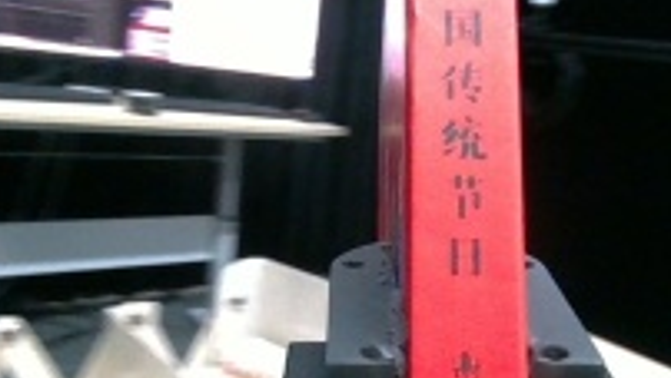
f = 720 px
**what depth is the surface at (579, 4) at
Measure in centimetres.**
roughly 182.9 centimetres

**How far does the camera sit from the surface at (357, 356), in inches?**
roughly 3.2 inches

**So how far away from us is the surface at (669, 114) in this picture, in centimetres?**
roughly 155.9 centimetres

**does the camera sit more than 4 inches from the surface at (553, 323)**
no

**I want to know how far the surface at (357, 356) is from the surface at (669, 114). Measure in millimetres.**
roughly 1658 millimetres

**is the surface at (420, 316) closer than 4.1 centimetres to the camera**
no

